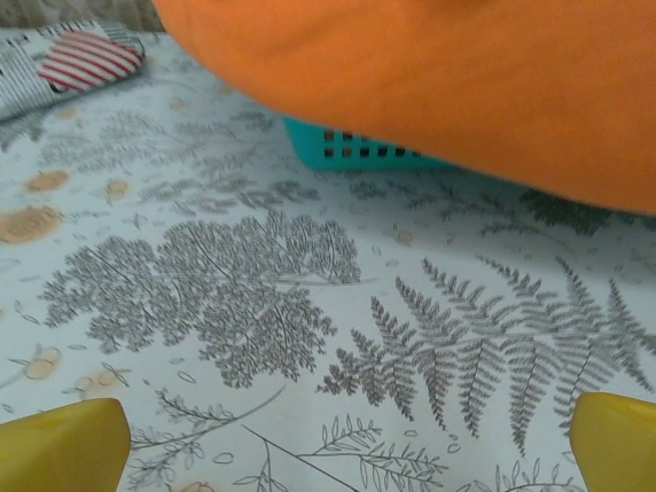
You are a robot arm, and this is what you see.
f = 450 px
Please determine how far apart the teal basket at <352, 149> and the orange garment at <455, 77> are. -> Approximately 10.9cm.
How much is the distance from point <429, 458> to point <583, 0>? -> Approximately 16.7cm.
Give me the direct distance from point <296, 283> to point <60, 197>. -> Approximately 15.7cm.
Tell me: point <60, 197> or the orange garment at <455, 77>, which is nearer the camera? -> The orange garment at <455, 77>.
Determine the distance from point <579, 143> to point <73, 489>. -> Approximately 17.9cm.
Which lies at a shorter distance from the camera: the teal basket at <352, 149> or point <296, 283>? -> Point <296, 283>.
